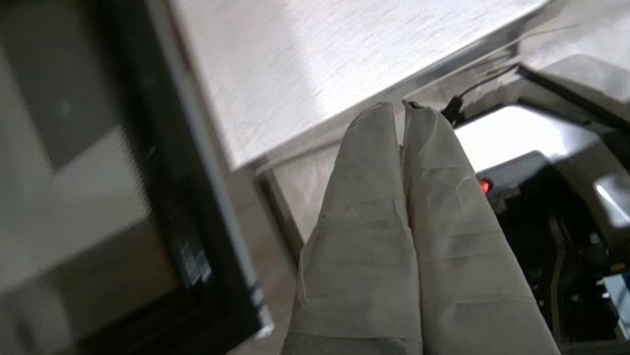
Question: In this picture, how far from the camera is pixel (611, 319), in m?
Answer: About 0.864 m.

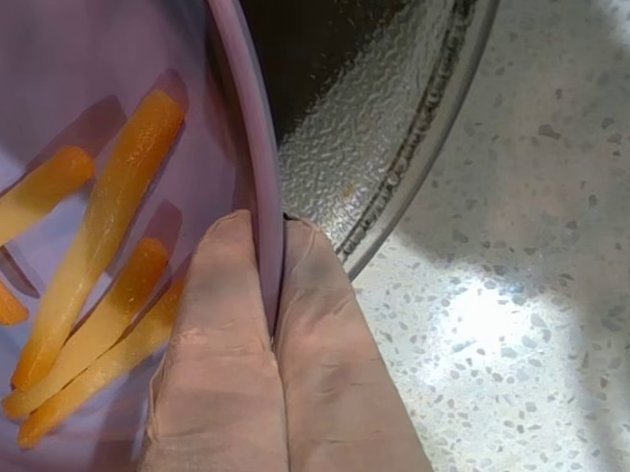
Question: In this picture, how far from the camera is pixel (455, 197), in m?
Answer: About 0.186 m.

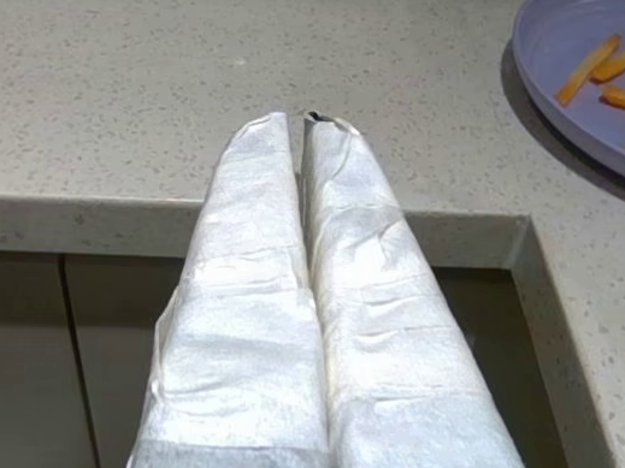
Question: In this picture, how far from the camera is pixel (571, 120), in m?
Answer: About 0.367 m.

